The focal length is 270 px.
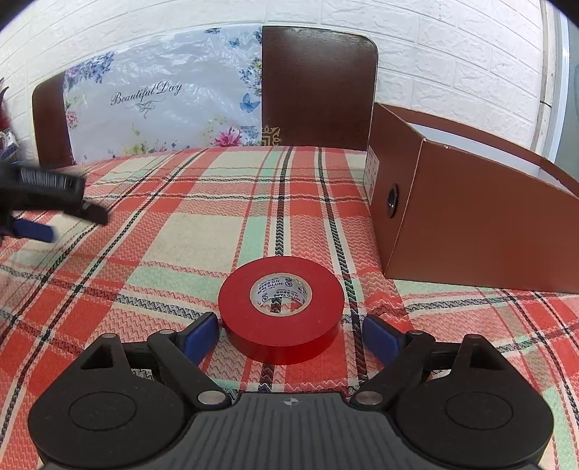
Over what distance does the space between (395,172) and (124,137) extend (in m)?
0.502

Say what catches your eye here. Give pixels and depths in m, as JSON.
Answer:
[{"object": "brown cardboard box", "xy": [470, 224], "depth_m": 0.146}, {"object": "flowered plastic sheet", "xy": [163, 101], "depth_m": 0.387}, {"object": "checked cloth", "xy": [202, 235], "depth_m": 0.217}, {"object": "white brick wall", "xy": [452, 54], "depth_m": 0.341}, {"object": "dark brown headboard", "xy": [318, 86], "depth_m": 0.392}]

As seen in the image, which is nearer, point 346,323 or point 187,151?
point 346,323

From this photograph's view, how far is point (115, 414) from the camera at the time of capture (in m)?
0.042

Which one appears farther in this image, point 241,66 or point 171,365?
point 241,66

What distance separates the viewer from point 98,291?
162 mm

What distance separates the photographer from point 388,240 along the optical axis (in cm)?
18.2

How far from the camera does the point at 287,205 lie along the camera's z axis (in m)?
0.258

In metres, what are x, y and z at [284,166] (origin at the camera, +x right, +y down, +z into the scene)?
(-0.013, -0.115, 0.342)

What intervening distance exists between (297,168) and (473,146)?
219 millimetres

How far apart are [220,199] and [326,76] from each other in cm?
29.9

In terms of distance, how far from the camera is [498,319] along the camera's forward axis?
0.145 metres

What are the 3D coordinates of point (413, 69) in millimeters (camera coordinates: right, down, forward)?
(214, -327, 361)

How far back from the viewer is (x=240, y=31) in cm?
33.0

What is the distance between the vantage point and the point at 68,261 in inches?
7.28

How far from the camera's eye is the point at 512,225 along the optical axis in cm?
14.1

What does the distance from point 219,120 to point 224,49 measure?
0.438ft
